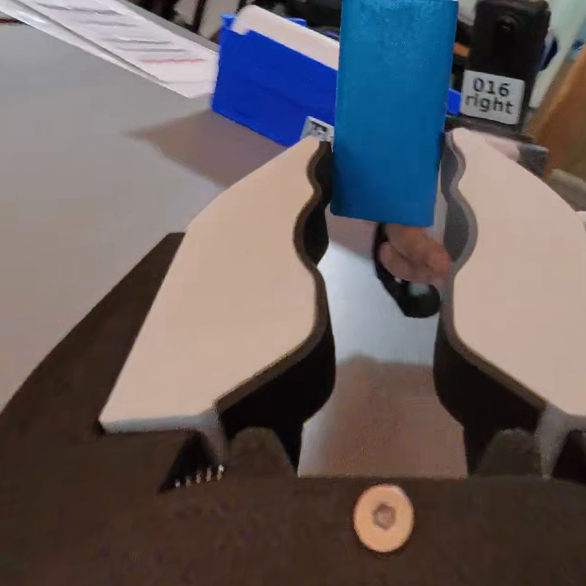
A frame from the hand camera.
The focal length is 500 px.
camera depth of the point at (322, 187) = 4.8 in.
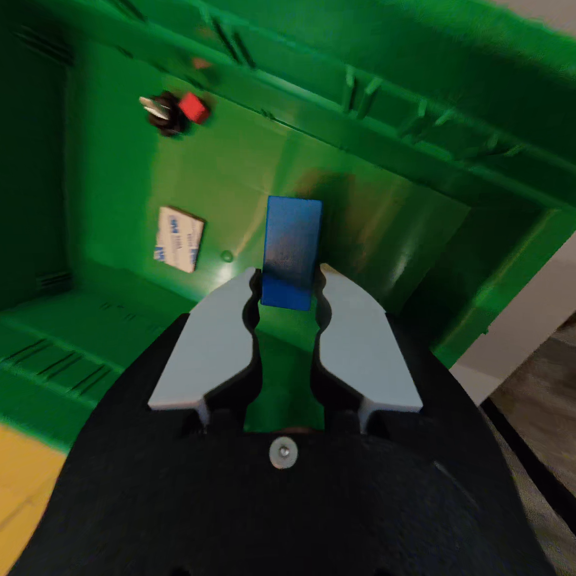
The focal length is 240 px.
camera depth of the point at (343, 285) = 4.3 in.
